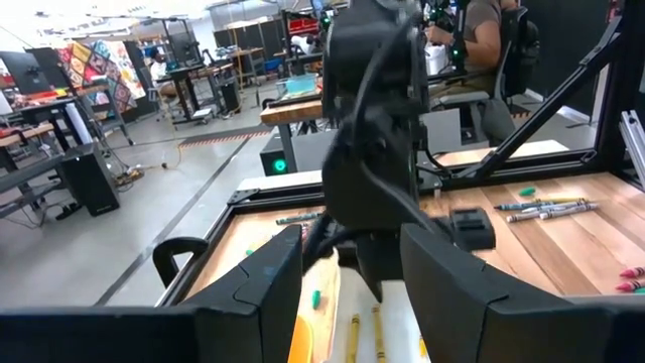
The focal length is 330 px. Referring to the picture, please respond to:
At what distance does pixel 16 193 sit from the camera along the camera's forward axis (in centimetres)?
327.7

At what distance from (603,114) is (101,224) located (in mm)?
3367

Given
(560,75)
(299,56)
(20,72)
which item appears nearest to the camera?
(299,56)

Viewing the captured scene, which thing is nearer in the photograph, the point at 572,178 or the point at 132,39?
the point at 572,178

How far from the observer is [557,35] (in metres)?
2.88

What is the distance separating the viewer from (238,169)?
3.42 m

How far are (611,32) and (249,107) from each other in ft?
18.60

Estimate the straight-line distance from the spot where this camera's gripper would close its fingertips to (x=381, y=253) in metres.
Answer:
0.15

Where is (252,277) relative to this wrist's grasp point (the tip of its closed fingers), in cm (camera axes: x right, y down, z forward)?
(-2.5, 0.0, -4.2)

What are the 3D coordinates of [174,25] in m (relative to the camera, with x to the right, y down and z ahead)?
(-2.292, -2.426, 4.955)

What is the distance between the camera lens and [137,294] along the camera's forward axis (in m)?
1.86

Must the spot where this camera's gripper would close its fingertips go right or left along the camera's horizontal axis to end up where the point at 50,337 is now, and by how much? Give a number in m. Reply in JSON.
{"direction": "left", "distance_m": 0.039}

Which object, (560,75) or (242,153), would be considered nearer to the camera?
(560,75)

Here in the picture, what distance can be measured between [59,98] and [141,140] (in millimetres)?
1696

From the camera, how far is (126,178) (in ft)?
11.90

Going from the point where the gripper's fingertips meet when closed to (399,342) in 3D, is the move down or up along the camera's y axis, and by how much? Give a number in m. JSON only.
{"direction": "down", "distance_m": 0.156}

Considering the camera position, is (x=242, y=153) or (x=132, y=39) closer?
(x=242, y=153)

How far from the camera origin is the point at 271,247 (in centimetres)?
8.5

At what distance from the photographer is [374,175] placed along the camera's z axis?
214 mm

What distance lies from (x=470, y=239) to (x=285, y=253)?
10.09 inches

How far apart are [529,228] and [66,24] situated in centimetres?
603.0

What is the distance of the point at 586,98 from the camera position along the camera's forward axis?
2.80 m

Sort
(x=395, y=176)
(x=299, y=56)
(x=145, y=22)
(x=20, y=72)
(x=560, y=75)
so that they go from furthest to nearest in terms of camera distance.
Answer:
(x=145, y=22) → (x=20, y=72) → (x=560, y=75) → (x=299, y=56) → (x=395, y=176)

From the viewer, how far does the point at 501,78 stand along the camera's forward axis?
174.6cm

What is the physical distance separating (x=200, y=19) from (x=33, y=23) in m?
2.10

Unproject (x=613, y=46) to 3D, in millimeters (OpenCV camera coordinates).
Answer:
(457, -217, 512)

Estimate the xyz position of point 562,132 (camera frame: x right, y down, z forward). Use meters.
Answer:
(1.952, -0.423, 2.646)
